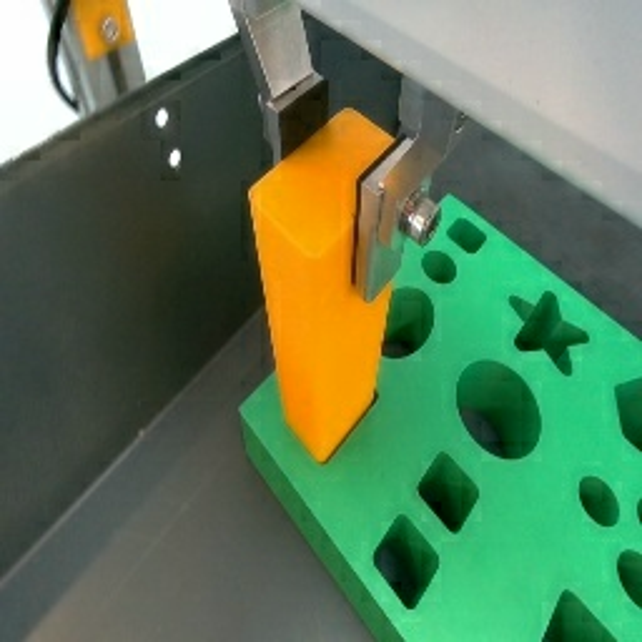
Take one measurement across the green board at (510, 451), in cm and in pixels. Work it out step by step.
True span ≈ 24.0 cm
Edges: (356, 606), (627, 335)
Apparent span = sqrt((627 - 356)^2 + (606 - 335)^2) = 383 px
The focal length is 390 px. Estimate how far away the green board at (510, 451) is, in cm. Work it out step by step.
Depth = focal length * true span / apparent span = 390 * 24.0 / 383 = 24.4 cm
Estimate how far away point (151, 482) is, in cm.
26.6
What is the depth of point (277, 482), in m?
0.245
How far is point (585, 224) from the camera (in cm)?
33.3
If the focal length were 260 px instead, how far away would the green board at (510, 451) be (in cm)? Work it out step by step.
Depth = focal length * true span / apparent span = 260 * 24.0 / 383 = 16.3 cm
